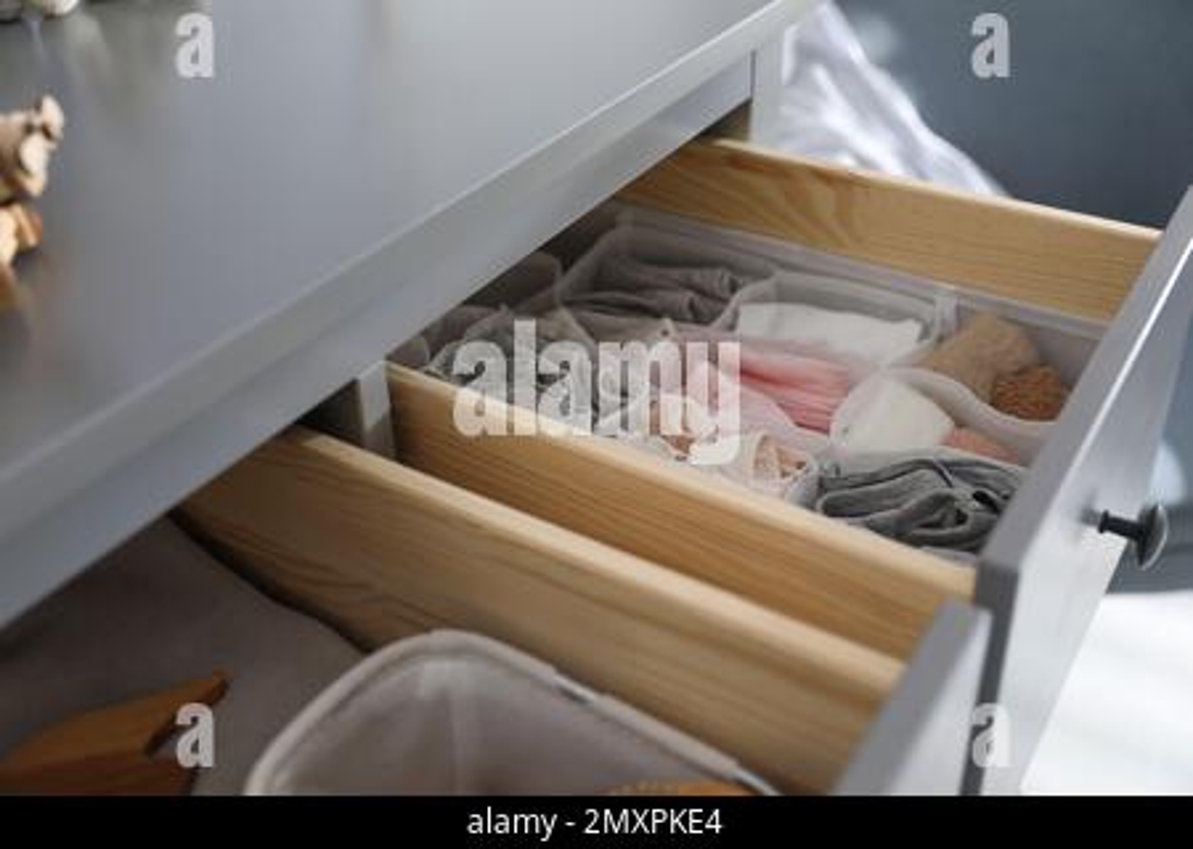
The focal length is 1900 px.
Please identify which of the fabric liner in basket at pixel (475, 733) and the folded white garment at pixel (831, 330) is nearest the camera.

The fabric liner in basket, it seems.

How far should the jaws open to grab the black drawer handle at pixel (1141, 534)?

roughly 3.0 cm

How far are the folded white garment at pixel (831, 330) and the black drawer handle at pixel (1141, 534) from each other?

That's roughly 22.7 cm.

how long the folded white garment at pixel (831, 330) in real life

10.1 cm end to end.

